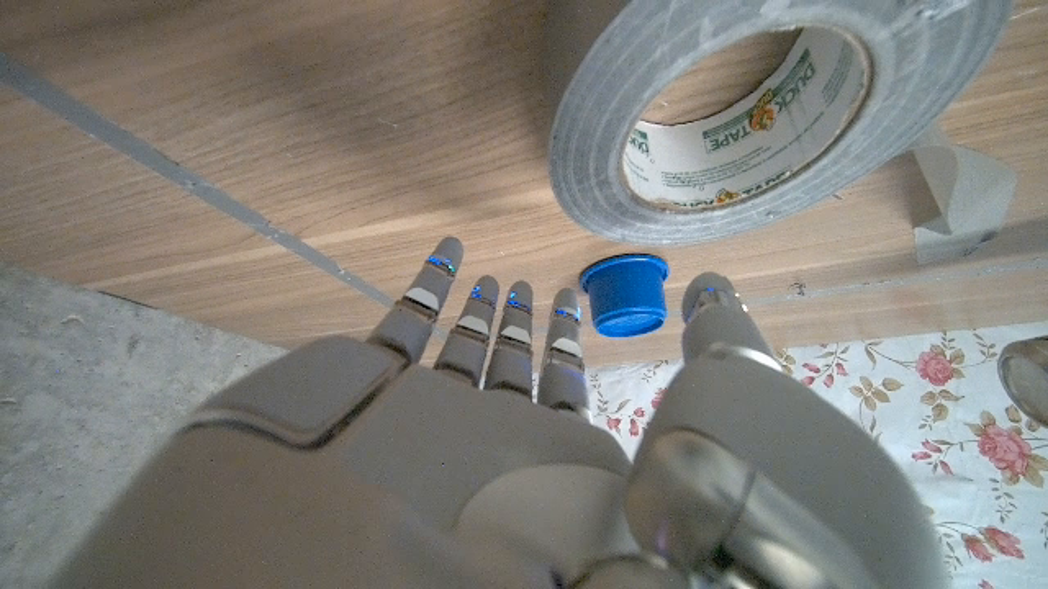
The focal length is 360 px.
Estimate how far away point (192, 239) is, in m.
0.256
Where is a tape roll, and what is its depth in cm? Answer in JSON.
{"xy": [660, 185], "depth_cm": 16.4}
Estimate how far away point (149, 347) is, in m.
0.356
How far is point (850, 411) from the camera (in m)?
0.586
